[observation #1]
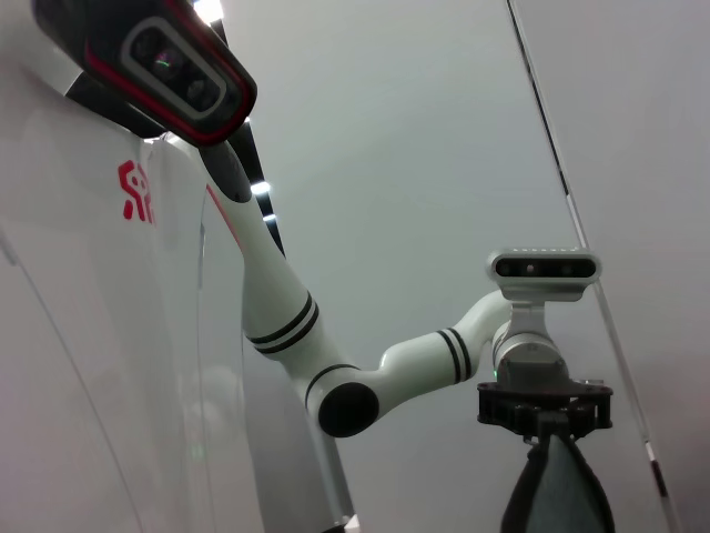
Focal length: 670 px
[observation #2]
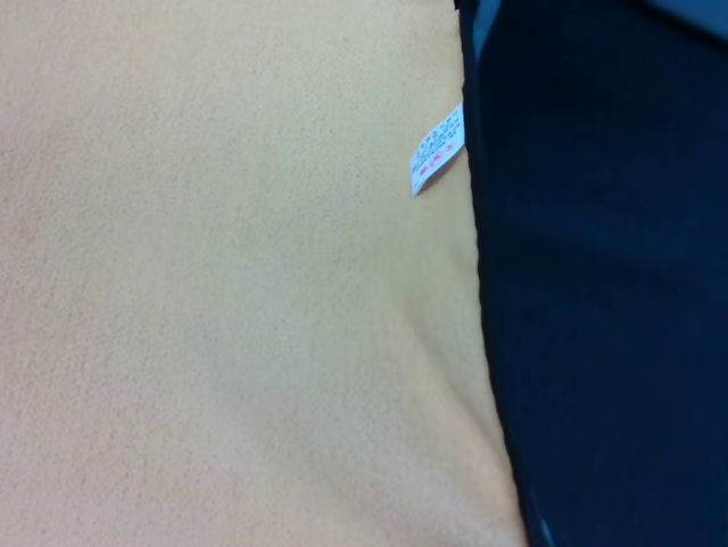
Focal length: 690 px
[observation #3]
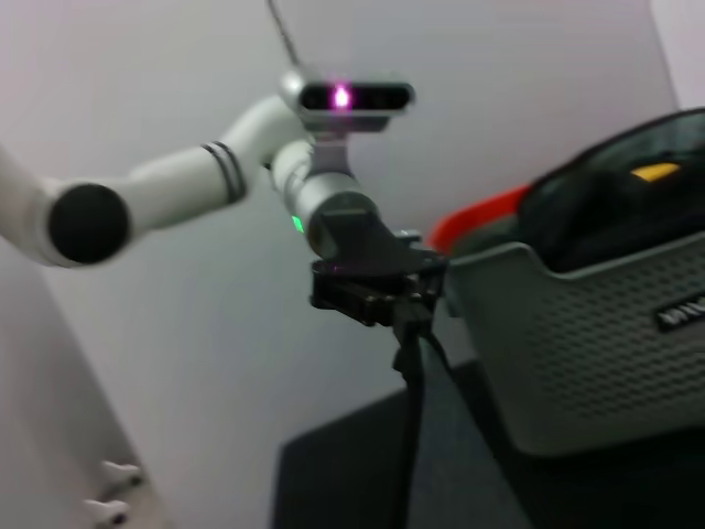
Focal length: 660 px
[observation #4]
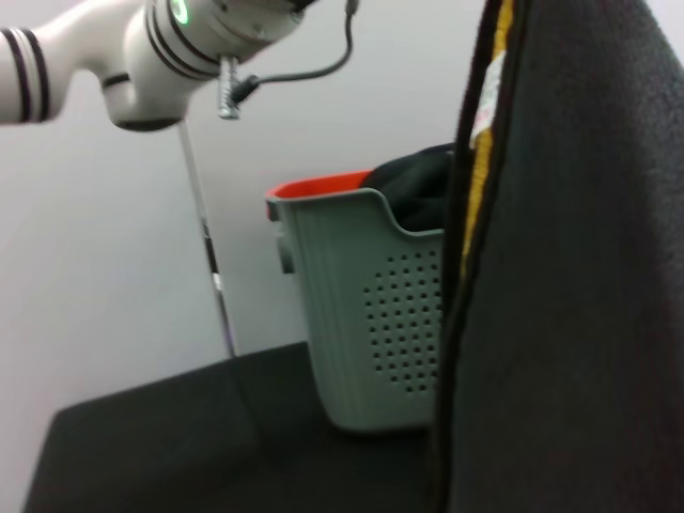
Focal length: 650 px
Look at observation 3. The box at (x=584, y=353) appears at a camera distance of twenty inches.
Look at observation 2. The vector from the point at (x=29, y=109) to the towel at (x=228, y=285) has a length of four inches.
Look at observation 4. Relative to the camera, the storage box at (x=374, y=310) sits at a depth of nineteen inches.
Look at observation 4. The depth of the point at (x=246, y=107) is twenty-nine inches.
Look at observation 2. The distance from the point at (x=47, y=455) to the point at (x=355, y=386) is four inches.
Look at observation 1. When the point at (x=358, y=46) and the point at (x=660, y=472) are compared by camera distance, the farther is the point at (x=358, y=46).
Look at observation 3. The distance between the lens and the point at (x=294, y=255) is thirty-two inches.
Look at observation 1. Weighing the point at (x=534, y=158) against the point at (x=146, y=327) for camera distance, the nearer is the point at (x=146, y=327).
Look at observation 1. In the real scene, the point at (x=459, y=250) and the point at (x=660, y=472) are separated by fourteen inches, point to point.
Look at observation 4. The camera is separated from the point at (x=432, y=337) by nineteen inches.
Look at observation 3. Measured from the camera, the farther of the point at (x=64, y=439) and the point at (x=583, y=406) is the point at (x=64, y=439).
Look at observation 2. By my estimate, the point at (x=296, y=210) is ten inches from the camera.
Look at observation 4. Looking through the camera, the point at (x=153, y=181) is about twenty-eight inches away.
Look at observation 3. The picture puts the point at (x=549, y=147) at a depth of thirty-one inches.
